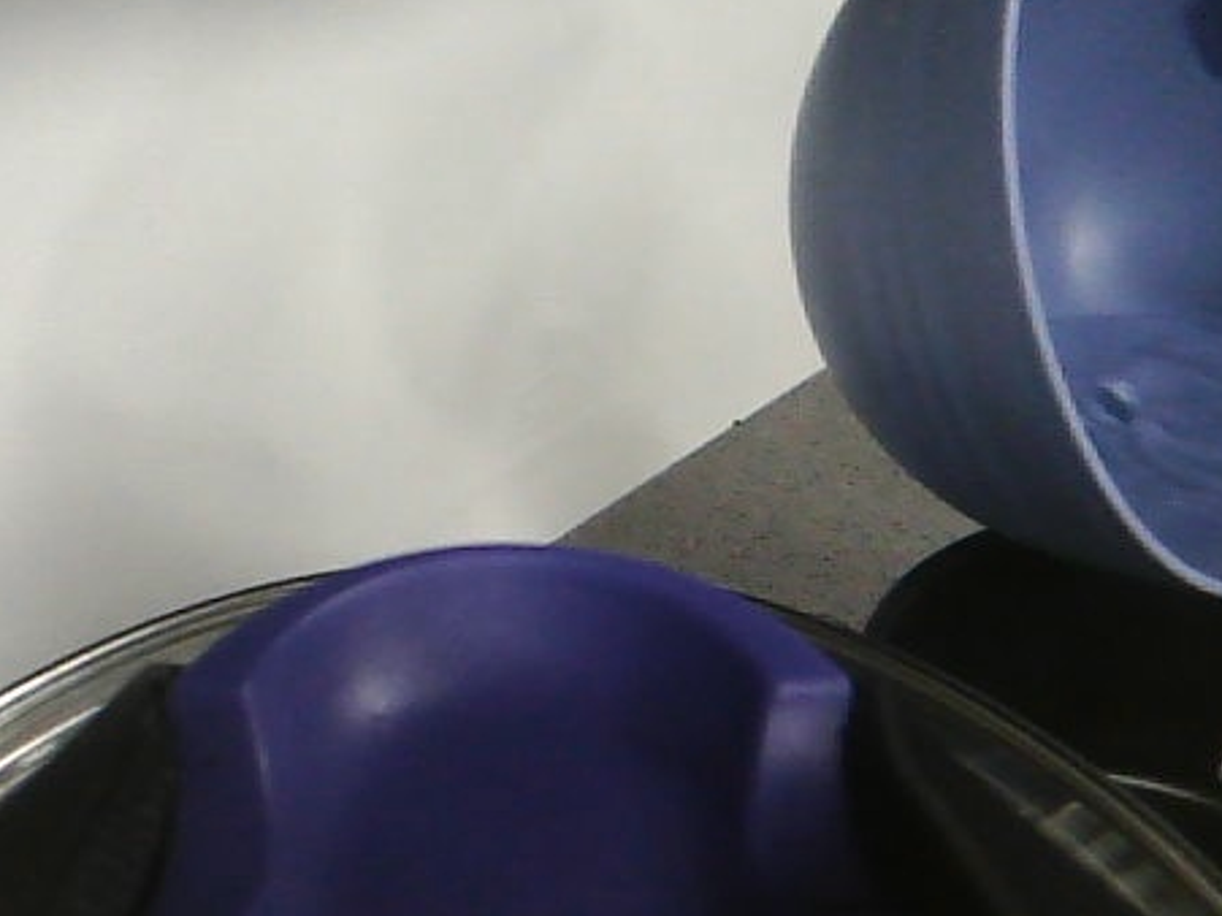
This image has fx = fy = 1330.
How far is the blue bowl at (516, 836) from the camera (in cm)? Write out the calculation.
True span: about 4.7 cm
Edges: (177, 819), (849, 819)
Span in the image = 849 - 177 = 672 px
Depth = focal length * true span / span in the image = 1330 * 4.7 / 672 = 9.3 cm
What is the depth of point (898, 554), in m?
0.54
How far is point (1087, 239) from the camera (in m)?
0.33
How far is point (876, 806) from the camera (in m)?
0.10
